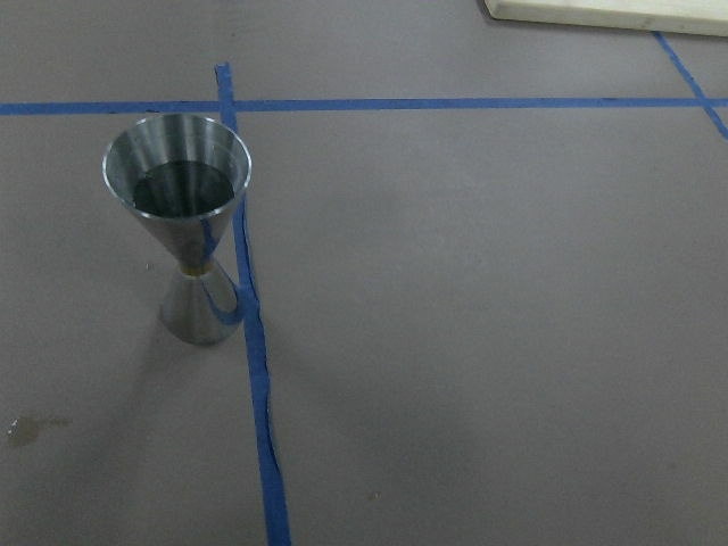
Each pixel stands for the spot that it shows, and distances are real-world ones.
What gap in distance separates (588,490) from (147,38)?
396 mm

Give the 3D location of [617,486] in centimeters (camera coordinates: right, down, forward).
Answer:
(13.3, 11.1, 27.8)

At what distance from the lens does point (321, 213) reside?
32.5 centimetres

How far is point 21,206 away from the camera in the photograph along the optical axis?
11.40 inches

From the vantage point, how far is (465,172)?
0.363 meters

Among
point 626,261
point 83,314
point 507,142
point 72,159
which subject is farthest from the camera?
point 507,142

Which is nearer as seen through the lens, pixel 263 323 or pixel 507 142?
pixel 263 323

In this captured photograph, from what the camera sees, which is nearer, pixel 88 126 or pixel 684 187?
pixel 88 126

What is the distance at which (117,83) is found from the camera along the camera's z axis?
34.3cm

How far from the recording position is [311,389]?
27.2cm

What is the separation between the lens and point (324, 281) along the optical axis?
303mm

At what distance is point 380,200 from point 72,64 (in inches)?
8.69

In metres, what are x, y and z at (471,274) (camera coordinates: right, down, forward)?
(0.065, -0.001, 0.324)

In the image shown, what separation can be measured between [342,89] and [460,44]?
118 mm

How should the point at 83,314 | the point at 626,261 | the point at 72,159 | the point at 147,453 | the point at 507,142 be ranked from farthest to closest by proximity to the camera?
the point at 507,142 → the point at 626,261 → the point at 72,159 → the point at 83,314 → the point at 147,453

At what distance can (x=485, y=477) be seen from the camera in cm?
26.7

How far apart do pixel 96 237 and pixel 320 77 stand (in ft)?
0.624

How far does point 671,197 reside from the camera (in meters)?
0.390

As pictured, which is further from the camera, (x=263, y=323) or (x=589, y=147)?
(x=589, y=147)

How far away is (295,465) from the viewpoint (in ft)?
0.829

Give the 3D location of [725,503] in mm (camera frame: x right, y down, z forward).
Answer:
(196, 123, 285)

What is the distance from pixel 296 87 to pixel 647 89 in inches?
11.80

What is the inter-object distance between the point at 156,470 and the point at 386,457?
0.353ft
